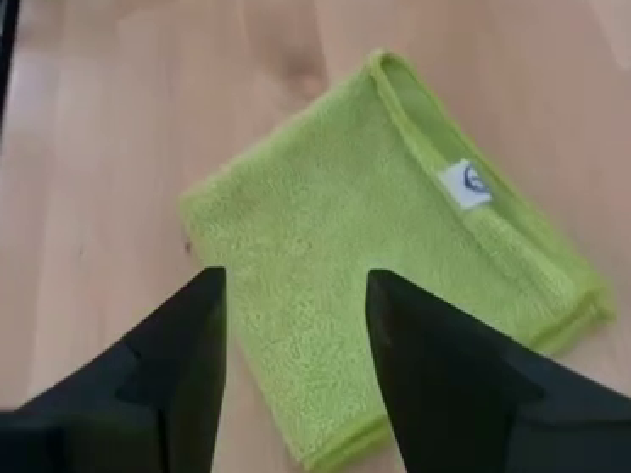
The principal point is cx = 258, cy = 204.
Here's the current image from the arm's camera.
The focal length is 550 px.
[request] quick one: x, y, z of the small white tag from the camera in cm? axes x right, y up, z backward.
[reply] (9.8, 1.3, -26.9)
